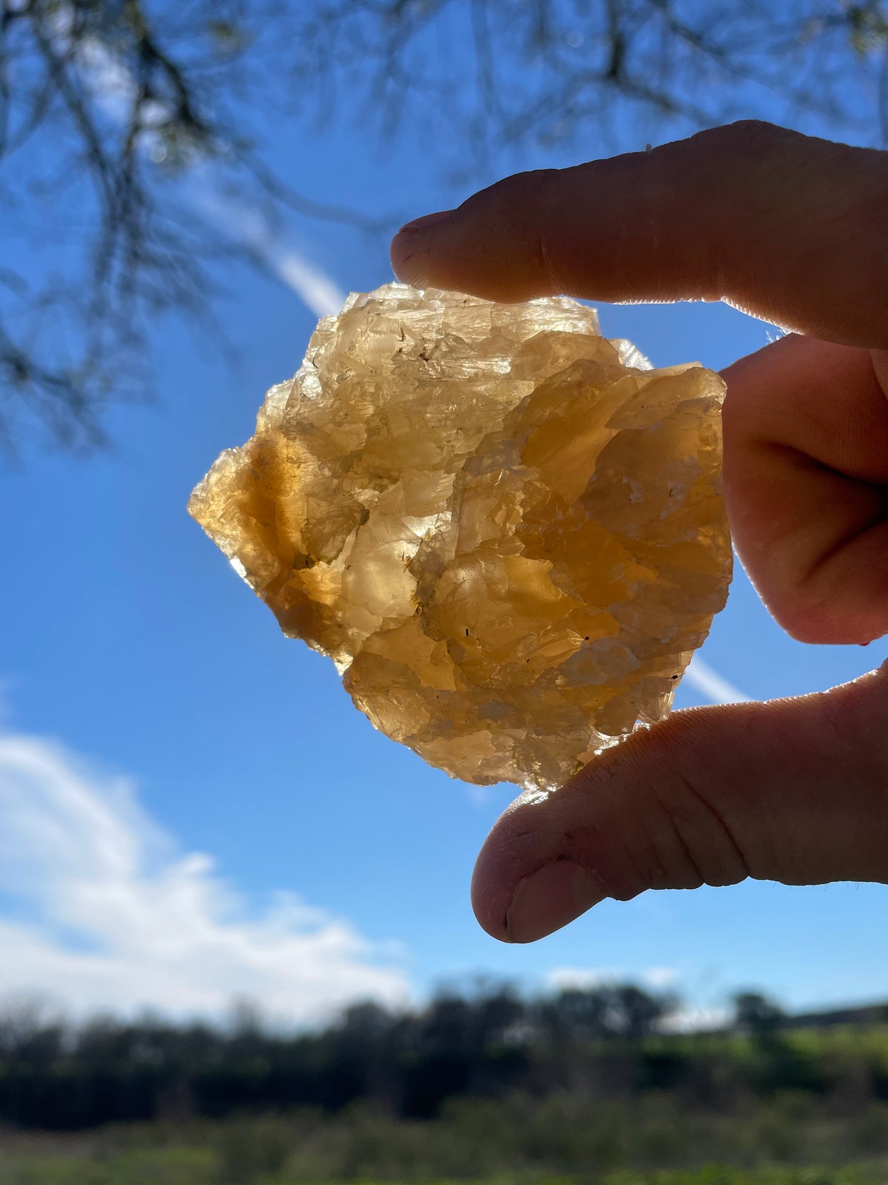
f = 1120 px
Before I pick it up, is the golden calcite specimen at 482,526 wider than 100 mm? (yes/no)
no

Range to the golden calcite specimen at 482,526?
12.8 cm

